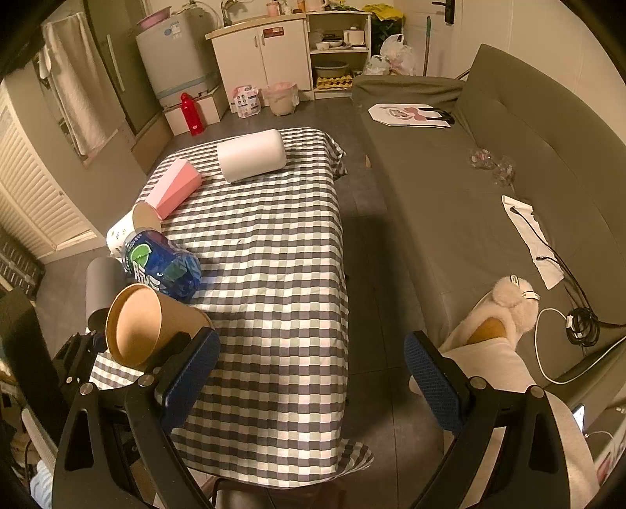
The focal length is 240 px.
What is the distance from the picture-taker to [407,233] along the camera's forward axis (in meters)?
0.586

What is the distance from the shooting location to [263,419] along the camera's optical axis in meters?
0.193

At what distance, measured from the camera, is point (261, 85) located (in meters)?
1.509

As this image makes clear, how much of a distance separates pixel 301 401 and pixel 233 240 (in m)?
0.215

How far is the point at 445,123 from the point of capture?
789mm

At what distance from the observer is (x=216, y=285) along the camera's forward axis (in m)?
0.276

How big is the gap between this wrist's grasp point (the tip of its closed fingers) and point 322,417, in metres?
0.122

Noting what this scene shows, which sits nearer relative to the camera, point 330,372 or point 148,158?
point 330,372

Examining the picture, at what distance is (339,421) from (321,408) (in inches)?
0.99

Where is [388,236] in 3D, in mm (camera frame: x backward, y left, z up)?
(-901, -291, 103)

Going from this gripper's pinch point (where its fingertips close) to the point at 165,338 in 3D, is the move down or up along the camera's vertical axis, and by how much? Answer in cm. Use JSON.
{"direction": "down", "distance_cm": 2.1}

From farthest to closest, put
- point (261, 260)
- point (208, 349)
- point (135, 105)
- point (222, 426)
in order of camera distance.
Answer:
point (135, 105) → point (261, 260) → point (222, 426) → point (208, 349)

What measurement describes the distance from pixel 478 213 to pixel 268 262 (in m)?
0.596

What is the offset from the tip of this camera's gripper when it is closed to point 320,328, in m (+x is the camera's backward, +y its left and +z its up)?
(-0.107, -0.006, -0.029)

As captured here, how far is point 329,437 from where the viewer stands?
18.0cm

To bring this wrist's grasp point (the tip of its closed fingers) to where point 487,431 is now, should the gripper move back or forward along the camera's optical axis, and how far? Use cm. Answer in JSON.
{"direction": "back", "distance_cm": 8.7}

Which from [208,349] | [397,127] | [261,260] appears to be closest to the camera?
[208,349]

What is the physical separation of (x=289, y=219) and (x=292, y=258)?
63 mm

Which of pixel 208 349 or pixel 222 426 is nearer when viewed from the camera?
pixel 208 349

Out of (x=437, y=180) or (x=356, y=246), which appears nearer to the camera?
(x=437, y=180)

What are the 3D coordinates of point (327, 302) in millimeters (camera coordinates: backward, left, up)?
(-251, -15, -42)

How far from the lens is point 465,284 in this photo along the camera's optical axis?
18.06 inches

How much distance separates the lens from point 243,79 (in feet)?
4.719

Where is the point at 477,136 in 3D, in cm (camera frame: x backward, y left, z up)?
(-71.0, -66.8, 51.0)

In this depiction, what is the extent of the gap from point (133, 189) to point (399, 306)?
1679mm

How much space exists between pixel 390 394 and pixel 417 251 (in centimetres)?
42.6

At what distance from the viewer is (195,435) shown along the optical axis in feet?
0.593
